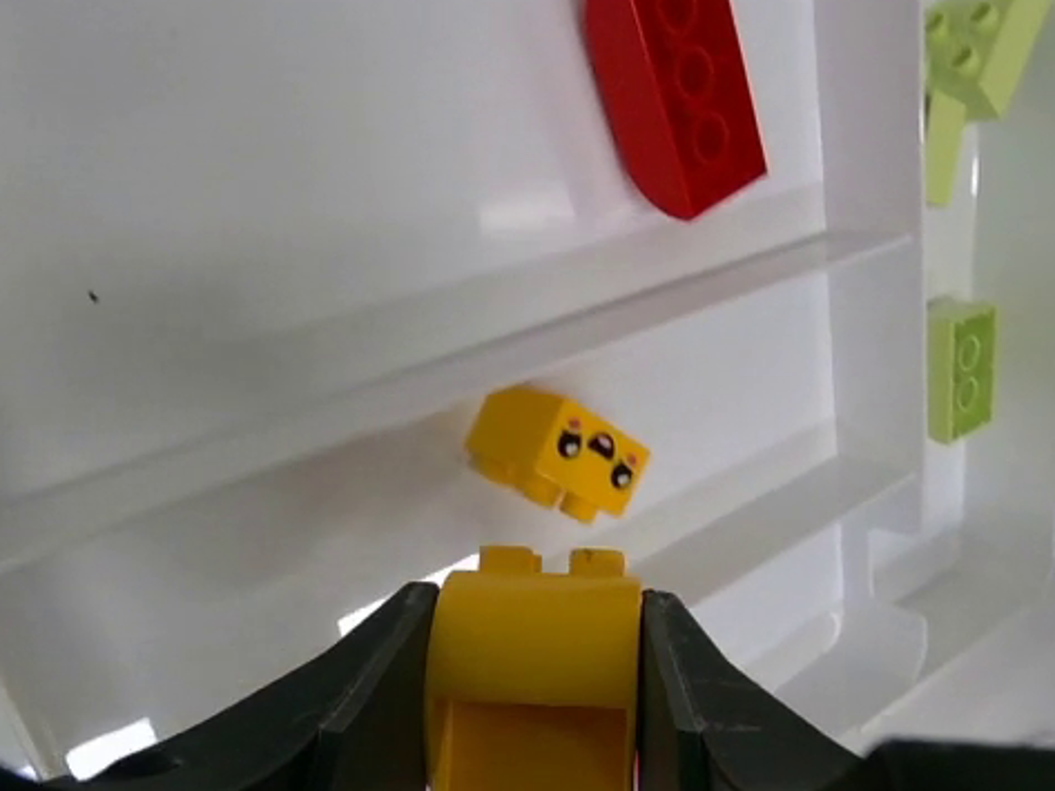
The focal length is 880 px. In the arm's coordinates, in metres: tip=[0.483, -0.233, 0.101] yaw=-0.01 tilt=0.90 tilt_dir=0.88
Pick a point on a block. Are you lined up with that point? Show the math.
Block: pixel (531, 656)
Spot straight below the gripper: (336, 520)
Error right in the picture ≈ -0.011 m, after correcting for the viewing angle (in raw pixels, the point is right of the landing spot)
Error up in the picture ≈ 0.000 m
Picture right, in the arm's axes = (cos(yaw), sin(yaw)) = (cos(-0.01), sin(-0.01)) = (1.000, -0.010)
Picture up, in the arm's axes = (-sin(yaw), cos(yaw)) = (0.010, 1.000)
Move = error right × picture right + error up × picture up = -0.011 × (1.000, -0.010) + 0.000 × (0.010, 1.000) = (-0.011, 0.000) m
New position = tip + move = (0.483, -0.233) + (-0.011, 0.000) = (0.472, -0.233) m
Length of the move = √((-0.011)² + 0.000²) = 0.011 m
Lined up (within 0.02 m)? 0.011 < 0.02, so yes
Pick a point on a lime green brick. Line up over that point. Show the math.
Lime green brick: pixel (957, 324)
Spot straight below the gripper: (336, 520)
Error right in the picture ≈ 0.230 m
Error up in the picture ≈ 0.044 m
Picture right, in the arm's axes = (cos(yaw), sin(yaw)) = (cos(-0.01), sin(-0.01)) = (1.000, -0.010)
Picture up, in the arm's axes = (-sin(yaw), cos(yaw)) = (0.010, 1.000)
Move = error right × picture right + error up × picture up = 0.230 × (1.000, -0.010) + 0.044 × (0.010, 1.000) = (0.230, 0.042) m
New position = tip + move = (0.483, -0.233) + (0.230, 0.042) = (0.713, -0.191) m
Length of the move = √(0.230² + 0.042²) = 0.234 m
Lined up already (within 0.02 m)? 0.234 ≥ 0.02, so no
